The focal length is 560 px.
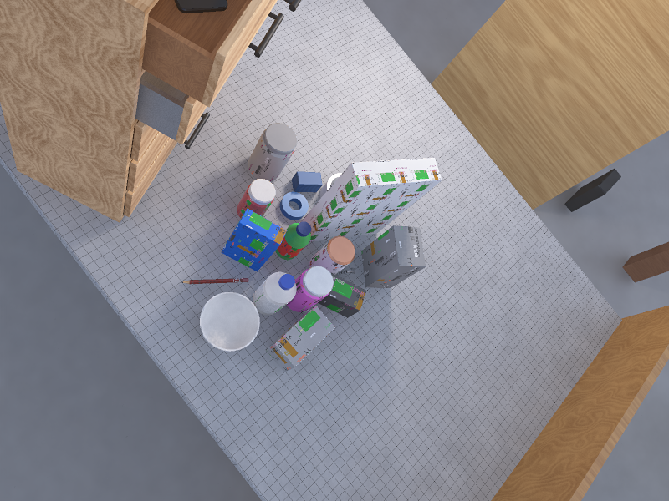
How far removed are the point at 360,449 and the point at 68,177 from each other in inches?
31.74

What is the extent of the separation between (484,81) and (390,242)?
138.6cm

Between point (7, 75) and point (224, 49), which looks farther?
point (7, 75)

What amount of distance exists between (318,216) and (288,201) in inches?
4.50

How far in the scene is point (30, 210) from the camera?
1.688 m

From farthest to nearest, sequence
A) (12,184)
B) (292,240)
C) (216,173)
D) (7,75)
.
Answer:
1. (12,184)
2. (216,173)
3. (292,240)
4. (7,75)

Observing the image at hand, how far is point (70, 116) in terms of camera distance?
865 millimetres

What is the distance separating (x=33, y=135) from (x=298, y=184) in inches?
21.93

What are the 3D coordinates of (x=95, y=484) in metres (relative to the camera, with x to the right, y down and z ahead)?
(-0.648, 0.637, 1.513)

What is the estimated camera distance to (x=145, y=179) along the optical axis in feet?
3.641

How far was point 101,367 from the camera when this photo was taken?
1.616 meters

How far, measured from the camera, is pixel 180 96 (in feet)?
2.881

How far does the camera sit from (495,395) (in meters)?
1.363

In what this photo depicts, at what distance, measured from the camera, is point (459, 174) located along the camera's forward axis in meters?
1.566

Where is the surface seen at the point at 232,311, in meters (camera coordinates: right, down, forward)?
(-0.214, 0.128, 1.176)

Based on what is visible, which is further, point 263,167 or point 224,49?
point 263,167

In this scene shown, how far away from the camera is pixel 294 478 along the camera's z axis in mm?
1115
